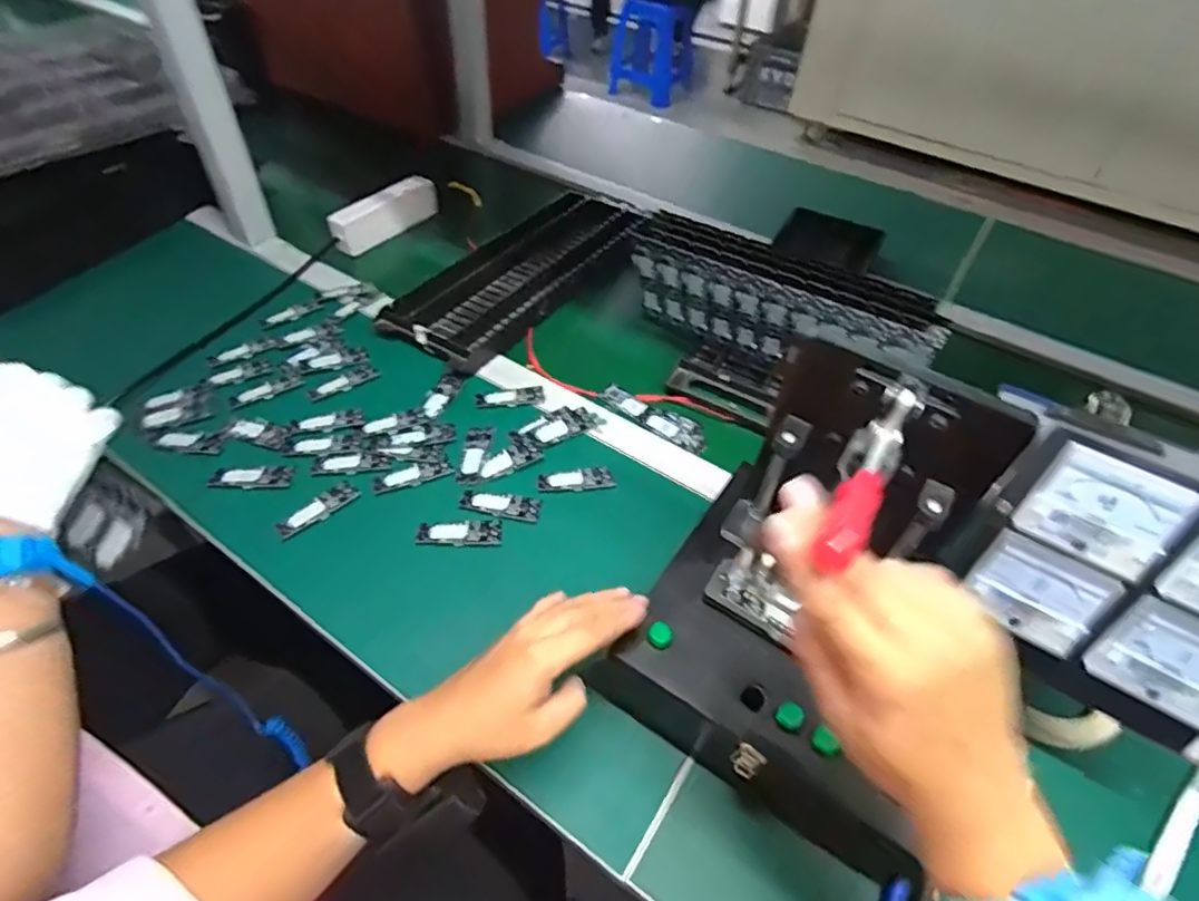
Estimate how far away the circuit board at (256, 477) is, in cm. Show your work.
Opposite edges: (208, 479), (293, 477)
True span ≈ 7.8 cm
Span in pixels = √((293 − 208)² + (479 − 477)²) = 85 px
Focal length ≈ 630 px
Depth = focal length × true span / span in pixels = 630 × 7.8 / 85 = 57.8 cm
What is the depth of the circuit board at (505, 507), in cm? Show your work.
Opposite edges: (460, 499), (539, 511)
True span ≈ 7.2 cm
Span in pixels = √((539 − 460)² + (511 − 499)²) = 80 px
Depth = focal length × true span / span in pixels = 630 × 7.2 / 80 = 56.7 cm
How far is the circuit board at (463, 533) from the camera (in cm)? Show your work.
Opposite edges: (415, 534), (501, 534)
True span ≈ 7.4 cm
Span in pixels = 501 − 415 = 86 px
Depth = focal length × true span / span in pixels = 630 × 7.4 / 86 = 54.2 cm
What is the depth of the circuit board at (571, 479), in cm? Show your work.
Opposite edges: (537, 485), (613, 478)
True span ≈ 7.2 cm
Span in pixels = √((613 − 537)² + (485 − 478)²) = 76 px
Depth = focal length × true span / span in pixels = 630 × 7.2 / 76 = 59.7 cm
